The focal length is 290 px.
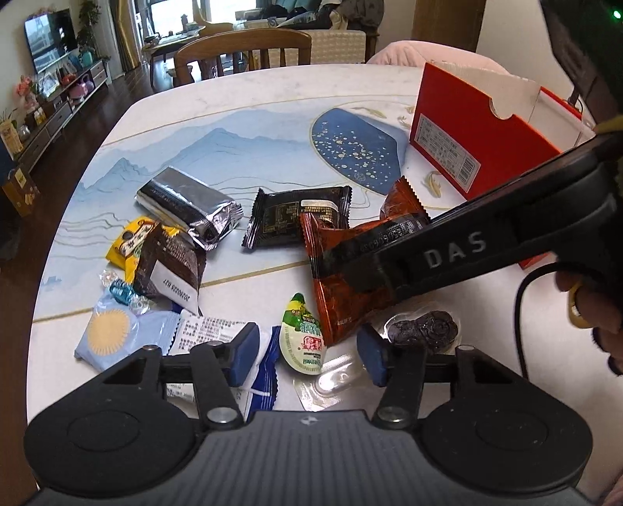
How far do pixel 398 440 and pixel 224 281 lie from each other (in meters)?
0.18

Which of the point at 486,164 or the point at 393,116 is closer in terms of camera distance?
the point at 486,164

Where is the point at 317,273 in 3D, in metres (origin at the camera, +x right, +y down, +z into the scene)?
(0.006, 0.008, 0.179)

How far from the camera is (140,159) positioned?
0.31 m

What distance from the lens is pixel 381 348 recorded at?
0.347 ft

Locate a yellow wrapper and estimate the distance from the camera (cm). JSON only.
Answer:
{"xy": [131, 238], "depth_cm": 20.3}

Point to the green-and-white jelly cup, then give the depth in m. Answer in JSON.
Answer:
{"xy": [302, 335], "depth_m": 0.165}

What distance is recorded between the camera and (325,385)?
0.16 metres

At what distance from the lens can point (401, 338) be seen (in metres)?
0.17

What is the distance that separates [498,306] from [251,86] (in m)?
0.48

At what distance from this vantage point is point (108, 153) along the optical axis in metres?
0.33

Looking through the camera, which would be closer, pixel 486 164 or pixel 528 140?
pixel 528 140

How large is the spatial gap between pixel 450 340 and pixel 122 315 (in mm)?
220

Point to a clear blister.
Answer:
(423, 329)

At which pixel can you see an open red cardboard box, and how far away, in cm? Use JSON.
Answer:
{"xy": [467, 152], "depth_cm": 24.2}

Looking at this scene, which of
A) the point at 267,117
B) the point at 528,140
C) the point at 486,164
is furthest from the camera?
the point at 267,117

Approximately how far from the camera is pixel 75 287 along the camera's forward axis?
0.20 meters

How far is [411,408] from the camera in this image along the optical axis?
0.201 feet

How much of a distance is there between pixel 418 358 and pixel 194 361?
0.07 metres

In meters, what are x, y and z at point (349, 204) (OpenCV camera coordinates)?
(0.033, -0.044, 0.231)

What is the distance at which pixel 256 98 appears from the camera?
15.72 inches

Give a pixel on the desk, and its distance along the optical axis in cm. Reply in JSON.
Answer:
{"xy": [273, 97], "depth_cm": 40.0}

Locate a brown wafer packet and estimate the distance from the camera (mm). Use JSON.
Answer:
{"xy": [169, 265], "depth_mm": 170}
